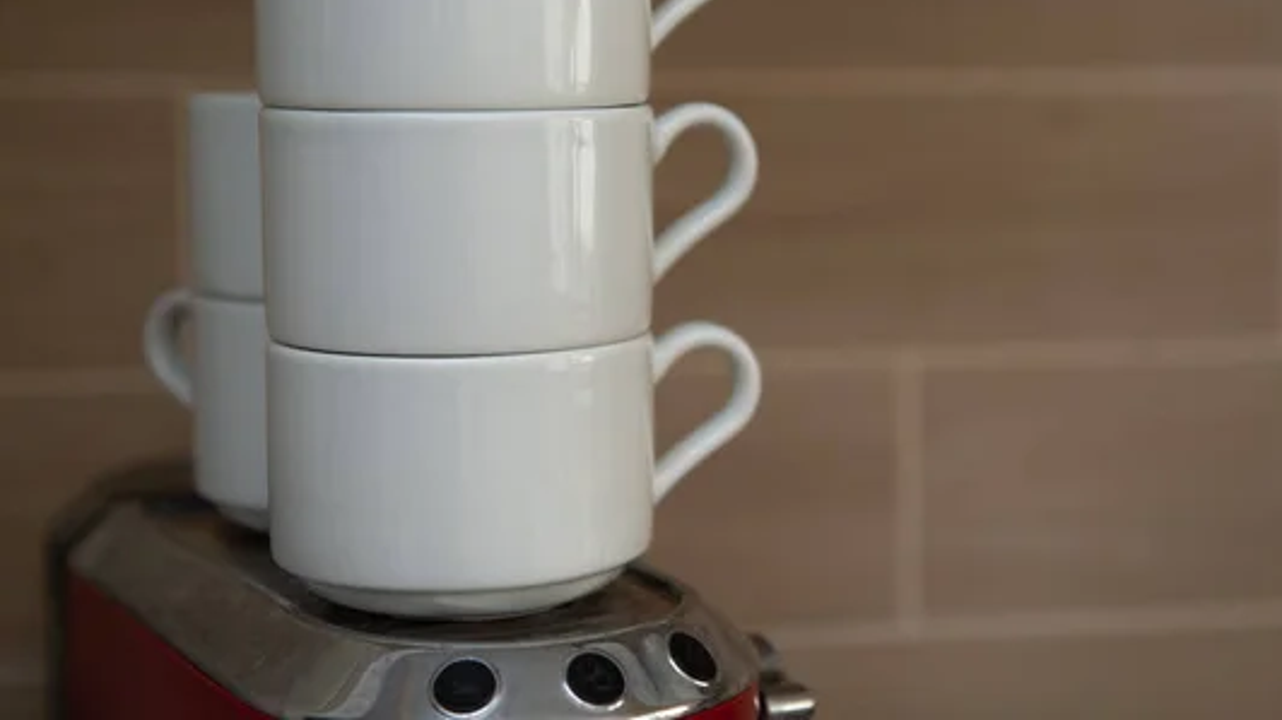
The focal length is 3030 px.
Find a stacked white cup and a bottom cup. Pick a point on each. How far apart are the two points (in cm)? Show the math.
Stacked white cup: at (471, 227), depth: about 62.6 cm
Bottom cup: at (480, 468), depth: about 63.1 cm
Offset in the image plane: about 5.0 cm
Depth offset = 63.1 - 62.6 = 0.5 cm
Total distance = sqrt(offset in the image plane^2 + depth offset^2) = sqrt(5.0^2 + 0.5^2) = 5.0 cm
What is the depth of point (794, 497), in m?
0.911
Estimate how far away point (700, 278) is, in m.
0.900
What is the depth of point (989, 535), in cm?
92.2
